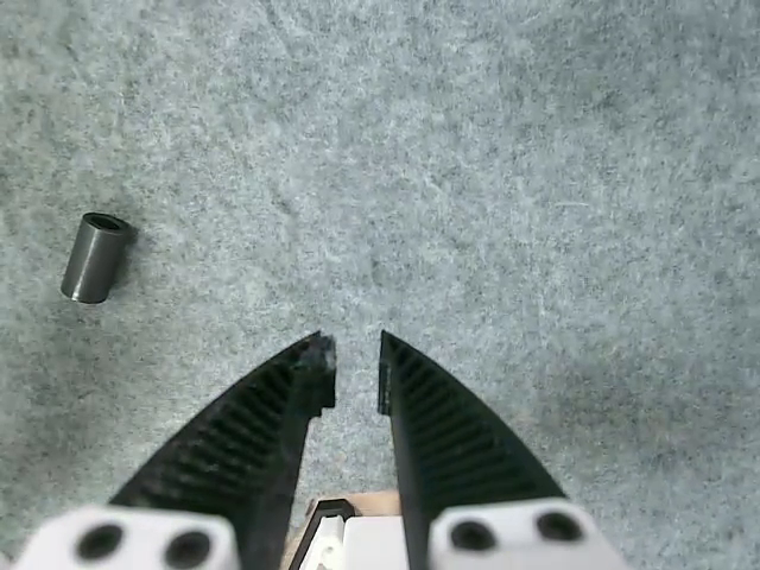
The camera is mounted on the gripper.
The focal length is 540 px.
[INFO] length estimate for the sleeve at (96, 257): 4 cm
